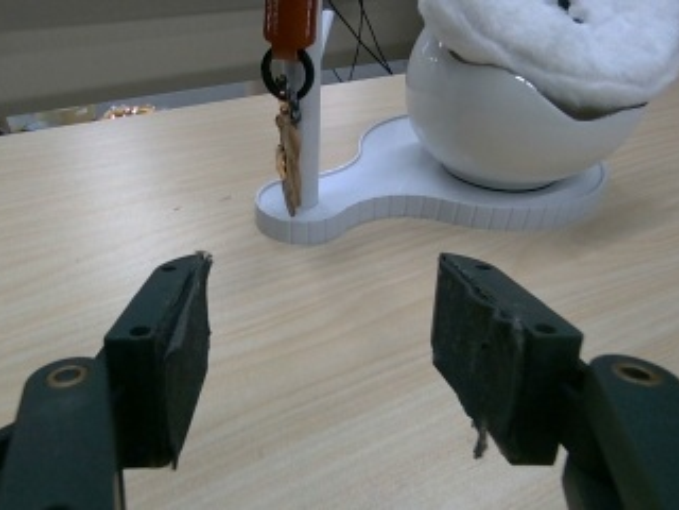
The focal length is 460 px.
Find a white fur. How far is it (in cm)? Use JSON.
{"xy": [599, 62], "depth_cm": 22.4}
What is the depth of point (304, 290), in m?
0.23
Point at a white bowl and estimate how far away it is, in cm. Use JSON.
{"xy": [503, 139], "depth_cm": 24.3}
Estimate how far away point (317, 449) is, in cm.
16.0
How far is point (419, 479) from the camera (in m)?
0.15
